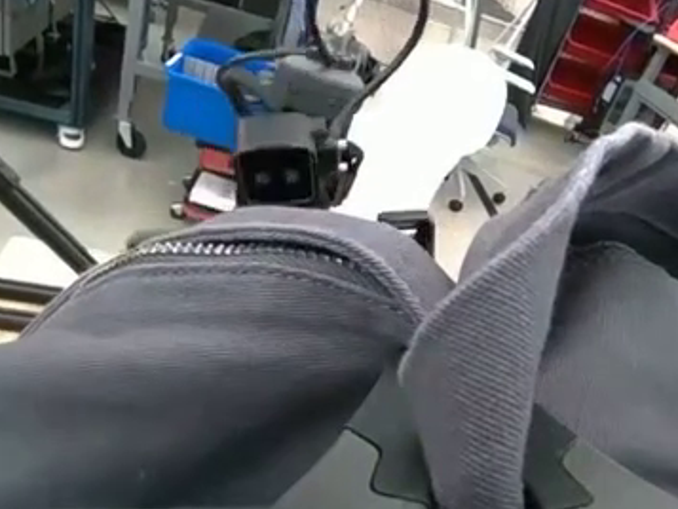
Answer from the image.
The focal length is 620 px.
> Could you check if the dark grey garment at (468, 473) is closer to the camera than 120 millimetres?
Yep
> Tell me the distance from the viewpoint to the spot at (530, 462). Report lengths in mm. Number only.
66
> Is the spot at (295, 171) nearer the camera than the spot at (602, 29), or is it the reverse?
spot at (295, 171)
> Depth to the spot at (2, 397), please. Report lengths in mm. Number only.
128
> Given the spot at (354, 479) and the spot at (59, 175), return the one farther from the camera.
spot at (59, 175)
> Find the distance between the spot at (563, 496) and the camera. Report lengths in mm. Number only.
59
